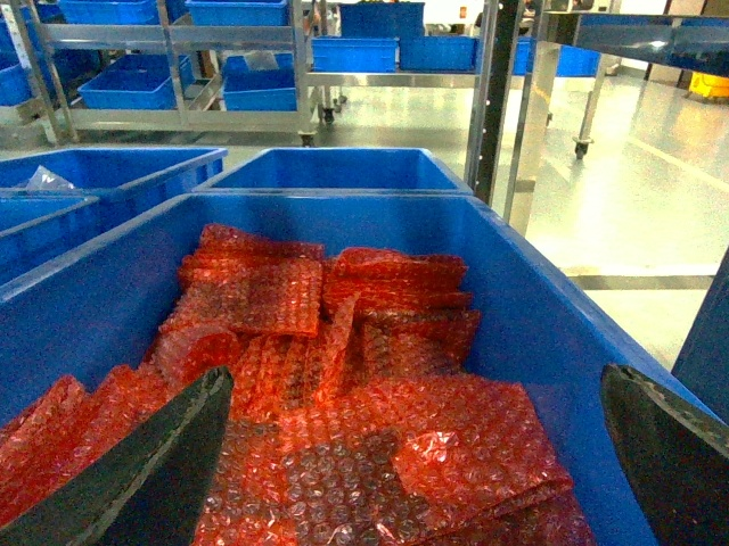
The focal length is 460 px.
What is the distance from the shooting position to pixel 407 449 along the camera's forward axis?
0.802ft

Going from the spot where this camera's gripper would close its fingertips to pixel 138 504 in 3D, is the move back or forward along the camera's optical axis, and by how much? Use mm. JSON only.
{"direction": "back", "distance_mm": 36}

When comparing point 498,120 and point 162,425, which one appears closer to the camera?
point 162,425

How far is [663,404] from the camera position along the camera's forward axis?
3.41 inches

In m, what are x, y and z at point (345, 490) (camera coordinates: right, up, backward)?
(-0.013, -0.105, -0.229)

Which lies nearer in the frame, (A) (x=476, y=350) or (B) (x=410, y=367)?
(B) (x=410, y=367)

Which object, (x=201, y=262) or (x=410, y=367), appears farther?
(x=201, y=262)

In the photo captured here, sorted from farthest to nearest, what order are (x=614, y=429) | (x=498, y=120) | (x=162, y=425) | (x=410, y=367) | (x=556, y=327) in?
(x=498, y=120)
(x=410, y=367)
(x=556, y=327)
(x=614, y=429)
(x=162, y=425)

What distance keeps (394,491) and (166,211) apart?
14.34 inches

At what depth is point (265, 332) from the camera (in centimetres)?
37.8

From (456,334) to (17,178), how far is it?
0.838 meters

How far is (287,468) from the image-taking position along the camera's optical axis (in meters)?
0.247

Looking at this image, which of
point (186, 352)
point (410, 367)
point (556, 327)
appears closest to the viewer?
point (556, 327)

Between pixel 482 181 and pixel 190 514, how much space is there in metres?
0.804

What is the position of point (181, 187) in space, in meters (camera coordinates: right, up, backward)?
(-0.315, 0.159, -0.752)

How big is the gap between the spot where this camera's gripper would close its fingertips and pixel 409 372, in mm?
266

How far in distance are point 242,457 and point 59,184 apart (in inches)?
29.68

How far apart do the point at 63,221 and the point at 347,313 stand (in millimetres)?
314

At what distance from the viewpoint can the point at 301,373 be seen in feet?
1.154

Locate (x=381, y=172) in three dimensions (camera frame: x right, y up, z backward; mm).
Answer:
(19, 239, -984)

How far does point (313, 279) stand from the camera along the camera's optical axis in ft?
1.458

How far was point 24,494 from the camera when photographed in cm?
21.5

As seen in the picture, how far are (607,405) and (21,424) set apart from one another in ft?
0.961

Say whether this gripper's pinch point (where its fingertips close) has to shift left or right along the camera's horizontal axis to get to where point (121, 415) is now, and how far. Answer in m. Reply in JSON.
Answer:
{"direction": "left", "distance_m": 0.148}

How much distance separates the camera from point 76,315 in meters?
0.315

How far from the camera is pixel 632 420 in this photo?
0.091 m

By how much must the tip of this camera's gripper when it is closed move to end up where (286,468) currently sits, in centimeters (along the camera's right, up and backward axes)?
(-5.5, -7.8, -14.6)
